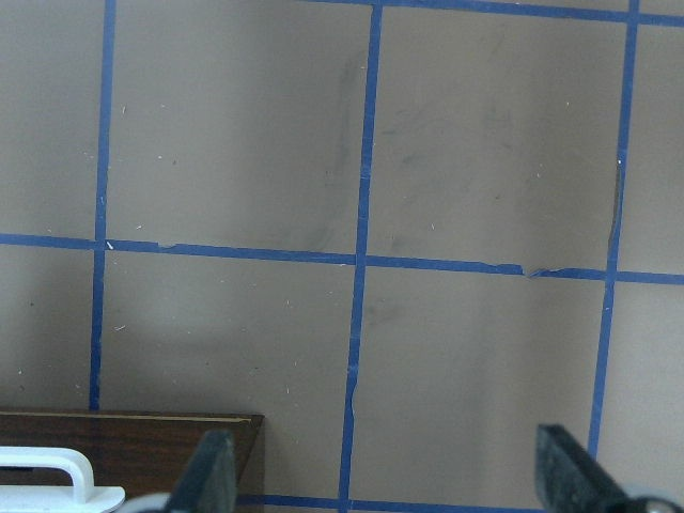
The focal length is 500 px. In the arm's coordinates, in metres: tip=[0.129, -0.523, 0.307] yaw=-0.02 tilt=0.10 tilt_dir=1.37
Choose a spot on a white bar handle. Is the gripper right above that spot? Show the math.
White bar handle: at (67, 460)
Going straight down, the gripper lands at: (354, 317)
Gap right in the image: about -0.184 m
Gap up in the image: about -0.066 m
Image right, in the arm's axes = (cos(yaw), sin(yaw)) = (cos(-0.02), sin(-0.02)) = (1.000, -0.020)
Image up, in the arm's axes = (-sin(yaw), cos(yaw)) = (0.020, 1.000)
Move = gap right * image right + gap up * image up = -0.184 * (1.000, -0.020) + (-0.066) * (0.020, 1.000) = (-0.185, -0.062) m
New position = tip + move = (0.129, -0.523) + (-0.185, -0.062) = (-0.056, -0.585) m
Length of the move = sqrt((-0.185)^2 + (-0.062)^2) = 0.195 m
Lined up (within 0.02 m)? 0.195 >= 0.02, so no
